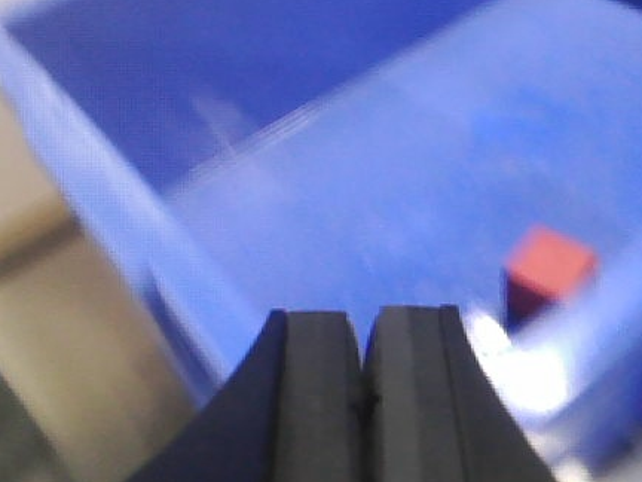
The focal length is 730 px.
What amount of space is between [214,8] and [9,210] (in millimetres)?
198

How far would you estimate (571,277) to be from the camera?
0.341 meters

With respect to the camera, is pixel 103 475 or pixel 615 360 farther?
pixel 103 475

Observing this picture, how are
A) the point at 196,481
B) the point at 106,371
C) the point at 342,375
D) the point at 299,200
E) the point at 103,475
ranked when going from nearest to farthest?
the point at 196,481, the point at 342,375, the point at 103,475, the point at 106,371, the point at 299,200

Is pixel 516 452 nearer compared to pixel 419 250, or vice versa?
pixel 516 452

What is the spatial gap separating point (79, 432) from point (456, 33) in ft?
1.271

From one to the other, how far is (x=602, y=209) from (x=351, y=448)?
1.258 feet

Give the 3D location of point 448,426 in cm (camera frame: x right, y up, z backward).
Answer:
(1.5, -2.2, -8.8)

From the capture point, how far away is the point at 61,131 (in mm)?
296

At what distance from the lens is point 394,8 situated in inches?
21.11

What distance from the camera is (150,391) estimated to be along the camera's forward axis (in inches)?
15.91

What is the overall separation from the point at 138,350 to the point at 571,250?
0.240 m

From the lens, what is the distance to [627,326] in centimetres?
19.3

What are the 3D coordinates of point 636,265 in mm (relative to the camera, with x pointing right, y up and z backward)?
(90, -7, -207)

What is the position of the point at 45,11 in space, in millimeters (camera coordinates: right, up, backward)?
(-146, 122, -390)

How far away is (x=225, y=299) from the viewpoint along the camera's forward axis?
22.6cm

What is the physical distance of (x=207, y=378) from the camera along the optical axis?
0.288m

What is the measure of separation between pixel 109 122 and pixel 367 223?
16.9cm

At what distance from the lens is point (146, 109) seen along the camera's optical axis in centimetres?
46.0

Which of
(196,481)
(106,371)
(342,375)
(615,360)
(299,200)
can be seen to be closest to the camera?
(196,481)

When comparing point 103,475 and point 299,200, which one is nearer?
point 103,475

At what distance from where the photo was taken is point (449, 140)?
0.489 m

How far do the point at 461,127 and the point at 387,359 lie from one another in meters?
0.416
